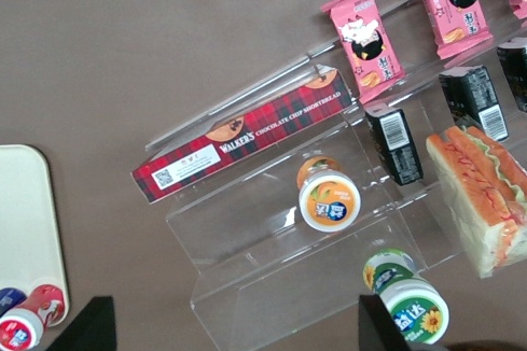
Tool tip moves 0.08 metres along its heading. Still short of the sandwich afterwards? Answer yes or no.
Answer:
Yes
can u tell if the sandwich is left or right of gripper
Tell me briefly.
Answer:
With respect to the fingers, the sandwich is located on the right.
